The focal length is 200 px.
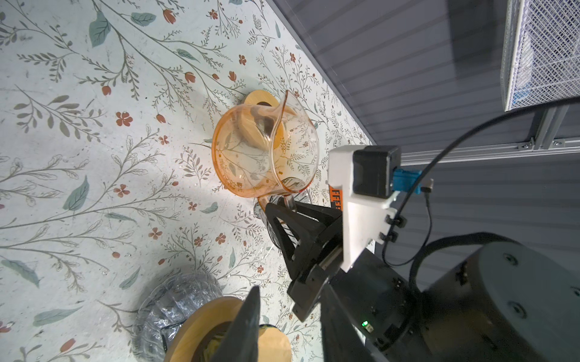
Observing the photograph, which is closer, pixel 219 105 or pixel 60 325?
pixel 60 325

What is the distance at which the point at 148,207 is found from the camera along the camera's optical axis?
0.848 ft

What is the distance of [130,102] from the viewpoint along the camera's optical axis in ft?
0.810

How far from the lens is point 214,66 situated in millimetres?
325

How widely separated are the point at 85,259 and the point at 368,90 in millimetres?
692

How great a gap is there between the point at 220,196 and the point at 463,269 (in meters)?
0.303

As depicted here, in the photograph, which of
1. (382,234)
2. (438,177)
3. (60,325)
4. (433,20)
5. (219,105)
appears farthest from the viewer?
(438,177)

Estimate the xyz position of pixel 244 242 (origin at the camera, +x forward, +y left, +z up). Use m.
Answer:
(0.361, 0.081, -0.101)

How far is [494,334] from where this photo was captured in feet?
0.295

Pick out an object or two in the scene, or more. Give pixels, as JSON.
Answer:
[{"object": "wooden ring", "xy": [256, 97]}]

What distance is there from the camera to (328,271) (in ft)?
0.502

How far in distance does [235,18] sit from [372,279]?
42.2 centimetres

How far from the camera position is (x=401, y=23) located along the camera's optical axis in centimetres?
43.0

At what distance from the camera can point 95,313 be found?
221 mm

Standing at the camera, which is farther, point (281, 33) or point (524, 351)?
point (281, 33)

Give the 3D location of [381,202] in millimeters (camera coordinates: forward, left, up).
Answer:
(141, -64, -14)

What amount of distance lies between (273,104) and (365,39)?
0.291m

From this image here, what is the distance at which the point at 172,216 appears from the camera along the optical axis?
27.8 centimetres
